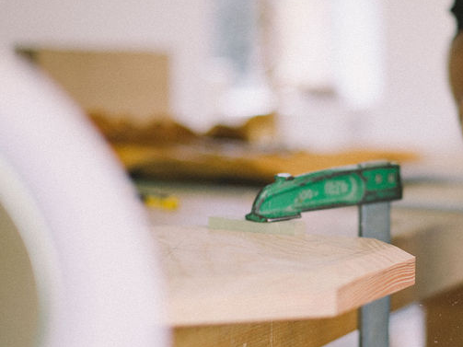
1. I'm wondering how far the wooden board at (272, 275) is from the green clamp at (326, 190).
25.7 centimeters
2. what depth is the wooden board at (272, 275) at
83.5 centimeters
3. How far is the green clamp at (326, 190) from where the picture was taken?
108.1 centimeters
